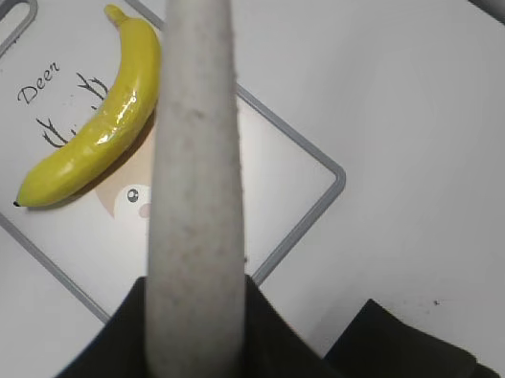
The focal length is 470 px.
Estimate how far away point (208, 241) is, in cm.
8.2
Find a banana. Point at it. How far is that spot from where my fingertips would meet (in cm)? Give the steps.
Where the fingertips would meet: pixel (195, 310), depth ≈ 12.1 cm
Banana: pixel (118, 122), depth ≈ 37.1 cm
Ahead = object depth - fingertip depth = 37.1 - 12.1 = 25.0 cm
Right of the fingertips ≈ -6.3 cm
Down from the fingertips ≈ -9.6 cm
Straight-line distance = sqrt(ahead^2 + right^2 + down^2) = sqrt(25.0^2 + (-6.3)^2 + (-9.6)^2) = 27.5 cm
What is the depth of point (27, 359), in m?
0.402
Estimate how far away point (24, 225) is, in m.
0.408
